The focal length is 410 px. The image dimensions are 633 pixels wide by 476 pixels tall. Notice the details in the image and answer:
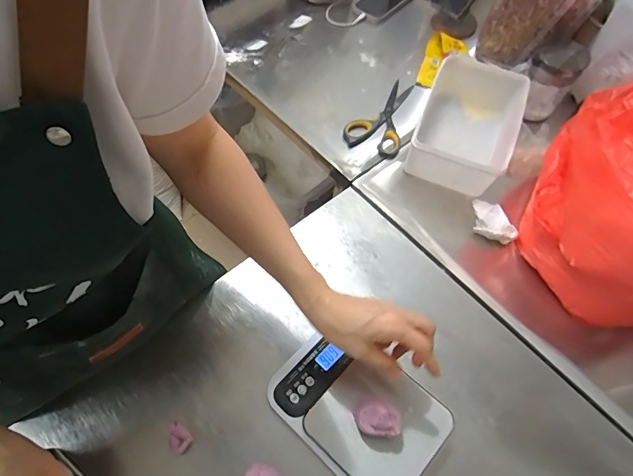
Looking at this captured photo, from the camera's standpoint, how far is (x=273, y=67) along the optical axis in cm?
83.0

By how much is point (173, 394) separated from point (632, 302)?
581 mm

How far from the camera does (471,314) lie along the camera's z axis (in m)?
0.603

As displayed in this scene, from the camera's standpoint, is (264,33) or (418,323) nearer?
(418,323)

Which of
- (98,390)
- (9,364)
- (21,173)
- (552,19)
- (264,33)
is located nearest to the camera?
(21,173)

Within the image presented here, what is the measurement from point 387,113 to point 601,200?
1.179 feet

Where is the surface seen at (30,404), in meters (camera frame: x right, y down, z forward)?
(-0.336, 0.194, 0.430)

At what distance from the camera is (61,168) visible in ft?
0.726

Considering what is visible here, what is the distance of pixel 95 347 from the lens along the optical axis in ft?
1.314

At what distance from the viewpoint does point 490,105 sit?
2.567 ft

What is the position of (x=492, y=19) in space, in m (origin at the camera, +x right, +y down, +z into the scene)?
(0.326, -0.411, 0.850)

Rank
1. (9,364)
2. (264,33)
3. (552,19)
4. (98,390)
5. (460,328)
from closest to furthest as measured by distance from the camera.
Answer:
(9,364), (98,390), (460,328), (552,19), (264,33)

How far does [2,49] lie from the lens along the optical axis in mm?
180

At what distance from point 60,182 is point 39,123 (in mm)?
40

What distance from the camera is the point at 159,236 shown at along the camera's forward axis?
0.451m

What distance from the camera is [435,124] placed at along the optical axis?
78.8cm

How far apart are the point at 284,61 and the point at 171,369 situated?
634mm

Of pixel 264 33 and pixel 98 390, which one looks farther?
pixel 264 33

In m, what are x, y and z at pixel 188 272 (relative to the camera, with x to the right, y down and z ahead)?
(-0.169, 0.047, 0.515)

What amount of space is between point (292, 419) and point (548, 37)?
750 millimetres

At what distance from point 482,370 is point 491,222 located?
0.738 feet

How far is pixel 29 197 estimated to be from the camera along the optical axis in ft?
0.734

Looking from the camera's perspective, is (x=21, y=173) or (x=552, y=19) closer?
(x=21, y=173)
